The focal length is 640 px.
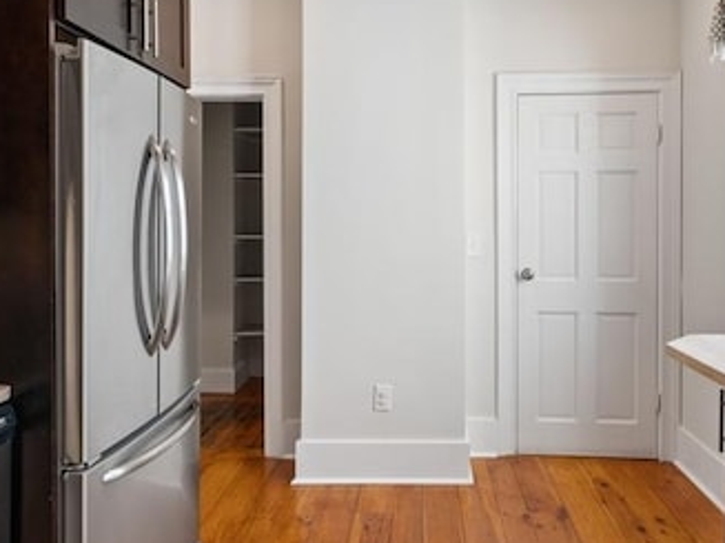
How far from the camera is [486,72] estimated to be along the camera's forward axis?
3.42 meters

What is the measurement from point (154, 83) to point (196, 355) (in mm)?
1001

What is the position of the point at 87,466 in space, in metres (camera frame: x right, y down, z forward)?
(-0.69, 0.49, 1.76)

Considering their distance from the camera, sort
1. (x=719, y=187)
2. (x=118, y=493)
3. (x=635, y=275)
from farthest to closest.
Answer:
(x=635, y=275), (x=719, y=187), (x=118, y=493)

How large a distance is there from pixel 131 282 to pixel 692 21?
2.95 metres

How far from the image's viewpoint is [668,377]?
11.0 ft

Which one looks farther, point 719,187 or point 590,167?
point 590,167

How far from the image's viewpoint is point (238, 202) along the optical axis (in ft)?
16.7

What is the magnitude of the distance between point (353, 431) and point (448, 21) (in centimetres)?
210

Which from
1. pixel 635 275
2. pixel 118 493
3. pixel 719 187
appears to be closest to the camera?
pixel 118 493

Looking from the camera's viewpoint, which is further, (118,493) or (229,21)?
(229,21)

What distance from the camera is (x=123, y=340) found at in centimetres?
189

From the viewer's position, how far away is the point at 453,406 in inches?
127

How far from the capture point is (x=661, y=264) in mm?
3322

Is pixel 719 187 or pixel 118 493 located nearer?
pixel 118 493

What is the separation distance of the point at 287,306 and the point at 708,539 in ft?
7.46

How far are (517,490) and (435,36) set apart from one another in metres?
2.26

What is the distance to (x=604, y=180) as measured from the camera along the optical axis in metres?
3.37

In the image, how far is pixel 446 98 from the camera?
10.2ft

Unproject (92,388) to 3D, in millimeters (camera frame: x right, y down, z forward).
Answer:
(-683, 296, 1762)

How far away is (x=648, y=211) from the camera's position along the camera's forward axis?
10.9 ft

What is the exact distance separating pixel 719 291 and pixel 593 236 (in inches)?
29.0

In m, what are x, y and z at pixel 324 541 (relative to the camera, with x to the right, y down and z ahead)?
(-0.14, 1.09, 2.73)
